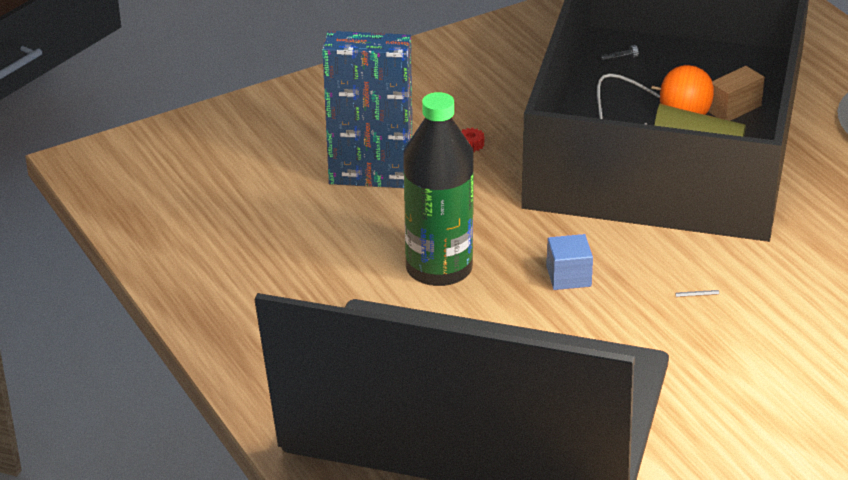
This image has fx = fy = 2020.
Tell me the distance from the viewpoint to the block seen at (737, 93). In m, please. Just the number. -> 2.23
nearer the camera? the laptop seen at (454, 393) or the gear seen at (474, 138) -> laptop
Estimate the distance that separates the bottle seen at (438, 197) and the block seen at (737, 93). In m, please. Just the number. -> 0.45
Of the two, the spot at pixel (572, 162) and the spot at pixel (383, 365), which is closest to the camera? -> spot at pixel (383, 365)
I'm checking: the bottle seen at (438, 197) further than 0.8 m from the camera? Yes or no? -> yes
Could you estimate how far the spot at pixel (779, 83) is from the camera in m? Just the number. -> 2.31
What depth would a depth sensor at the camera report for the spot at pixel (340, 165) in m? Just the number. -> 2.15
